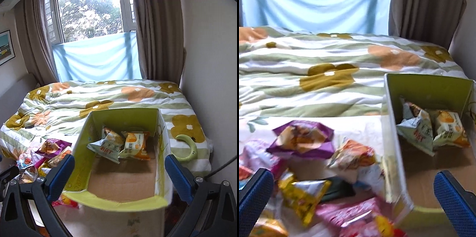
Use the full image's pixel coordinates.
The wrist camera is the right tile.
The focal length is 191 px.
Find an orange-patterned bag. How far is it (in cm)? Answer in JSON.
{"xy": [355, 159], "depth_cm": 33.2}
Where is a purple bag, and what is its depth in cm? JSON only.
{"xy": [302, 141], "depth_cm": 37.5}
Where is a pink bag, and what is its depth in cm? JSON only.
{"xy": [366, 227], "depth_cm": 25.9}
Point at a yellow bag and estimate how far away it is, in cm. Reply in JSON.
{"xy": [305, 195], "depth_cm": 31.4}
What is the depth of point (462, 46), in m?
1.242
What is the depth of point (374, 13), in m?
1.407
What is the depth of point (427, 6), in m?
1.194
